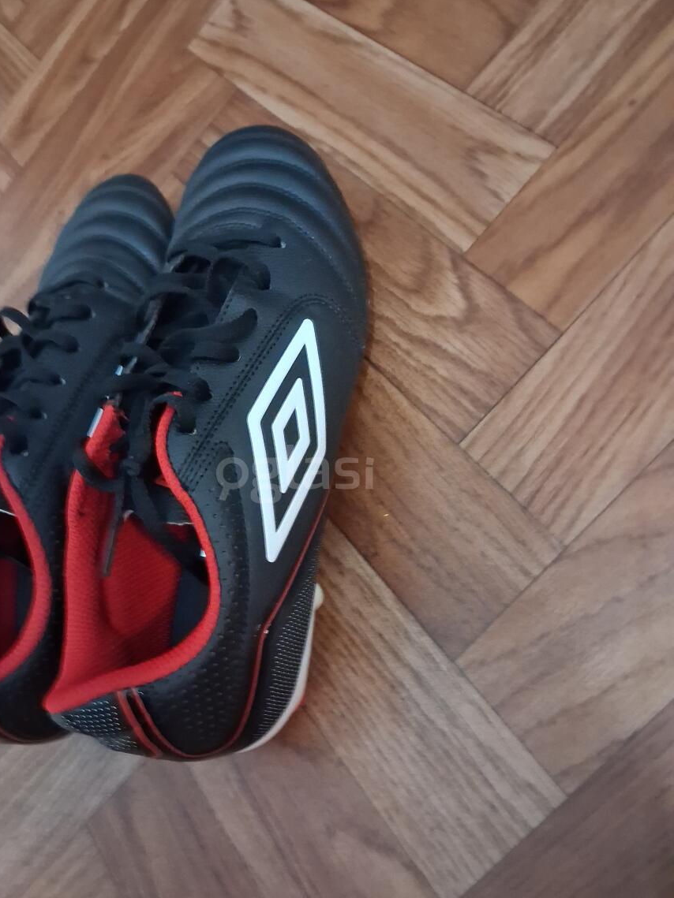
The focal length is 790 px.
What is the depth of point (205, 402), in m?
0.269
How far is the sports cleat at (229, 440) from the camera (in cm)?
31.9
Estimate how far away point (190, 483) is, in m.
0.269
